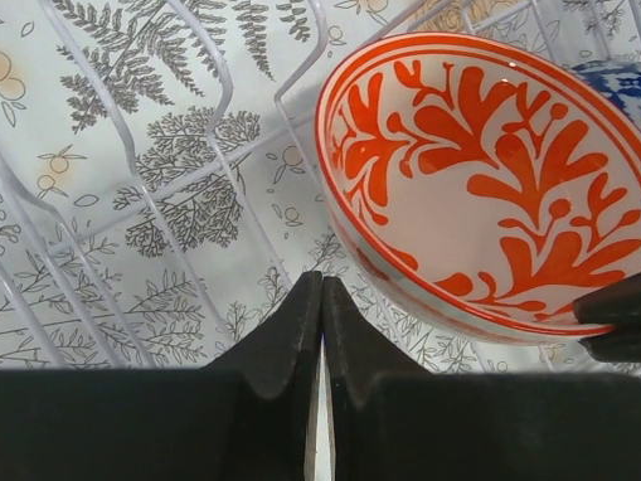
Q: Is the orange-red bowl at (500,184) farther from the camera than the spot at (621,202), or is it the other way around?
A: The orange-red bowl at (500,184)
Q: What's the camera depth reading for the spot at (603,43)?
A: 24.2 cm
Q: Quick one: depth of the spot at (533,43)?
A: 23.5 cm
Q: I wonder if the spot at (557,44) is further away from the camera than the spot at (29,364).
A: Yes
